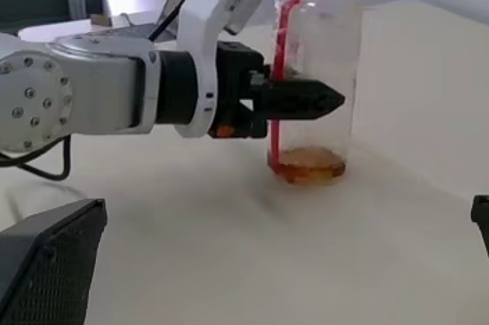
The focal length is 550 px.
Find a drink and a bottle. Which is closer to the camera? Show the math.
Drink: pixel (306, 167), depth ≈ 40.8 cm
Bottle: pixel (318, 21), depth ≈ 35.7 cm
Compare the depths: 35.7 < 40.8
Answer: bottle
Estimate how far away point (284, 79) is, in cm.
37.1
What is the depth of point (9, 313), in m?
0.064
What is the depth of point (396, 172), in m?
0.429
